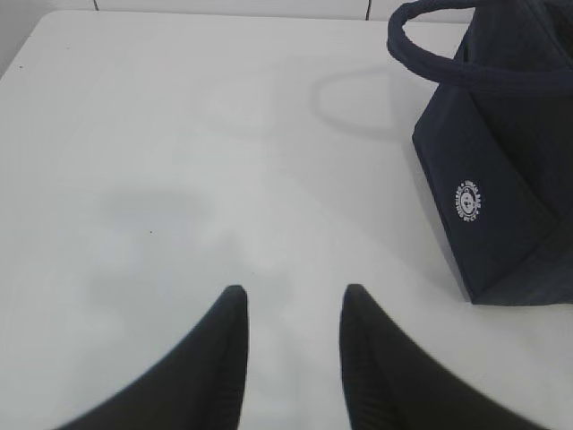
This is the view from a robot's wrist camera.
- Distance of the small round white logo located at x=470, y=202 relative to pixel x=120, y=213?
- 9.6 in
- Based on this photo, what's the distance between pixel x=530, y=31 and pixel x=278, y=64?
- 10.6 in
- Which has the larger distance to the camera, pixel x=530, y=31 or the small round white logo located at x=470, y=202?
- the small round white logo located at x=470, y=202
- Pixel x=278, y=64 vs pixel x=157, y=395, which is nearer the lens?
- pixel x=157, y=395
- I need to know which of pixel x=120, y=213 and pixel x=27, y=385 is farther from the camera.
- pixel x=120, y=213
